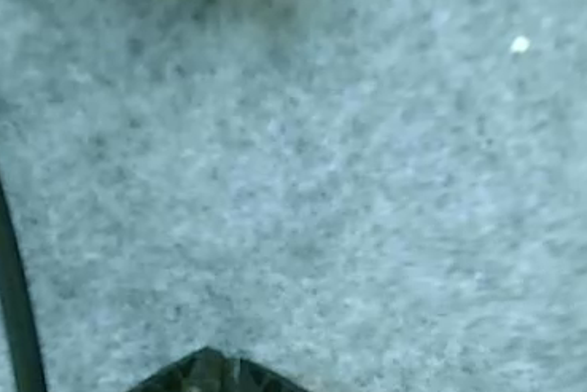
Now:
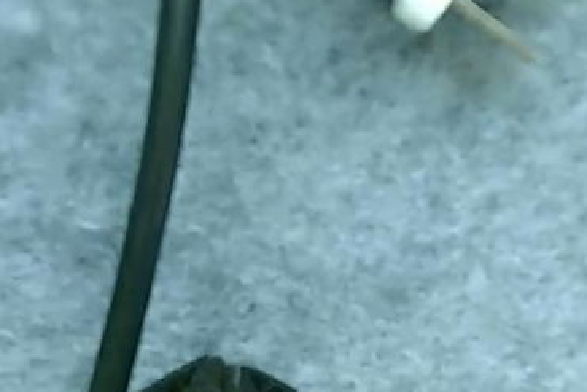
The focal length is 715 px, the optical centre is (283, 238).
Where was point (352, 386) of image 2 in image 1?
[309, 351]
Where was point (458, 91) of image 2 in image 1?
[270, 31]
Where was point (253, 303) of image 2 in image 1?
[178, 306]
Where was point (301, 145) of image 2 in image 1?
[147, 144]
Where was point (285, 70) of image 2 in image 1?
[97, 80]
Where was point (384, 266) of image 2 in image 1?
[282, 227]
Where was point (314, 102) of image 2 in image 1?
[138, 98]
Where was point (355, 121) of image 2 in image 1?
[185, 100]
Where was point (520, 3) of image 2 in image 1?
out of view
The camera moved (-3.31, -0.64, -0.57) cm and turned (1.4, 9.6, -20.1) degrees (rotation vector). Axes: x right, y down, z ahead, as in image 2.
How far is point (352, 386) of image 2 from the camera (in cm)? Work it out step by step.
Match in image 1: (309, 351)
Lens distortion: small
With the camera's turn undone = (309, 351) rotated by (-1.4, -9.6, 20.1) degrees = (147, 351)
Parallax in x = 147 - 352 = -205 px
Pixels from centre = 147 - 283 = -136 px
Depth = (focal length × move right - pixels from centre × move ahead) / parallax = (715 × (-3.31) - (-136) × (-0.57)) / (-205) = (-2366.65 - 77.52) / (-205) = -2444.17 / (-205) = 11.9 cm
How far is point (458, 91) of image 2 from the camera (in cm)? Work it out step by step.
Match in image 1: (270, 31)
Lens distortion: small
With the camera's turn undone = (270, 31) rotated by (-1.4, -9.6, 20.1) degrees = (221, 35)
Parallax in x = 221 - 458 = -237 px
Pixels from centre = 221 - 283 = -62 px
Depth = (focal length × move right - pixels from centre × move ahead) / parallax = (715 × (-3.31) - (-62) × (-0.57)) / (-237) = (-2366.65 - 35.34) / (-237) = -2401.99 / (-237) = 10.1 cm
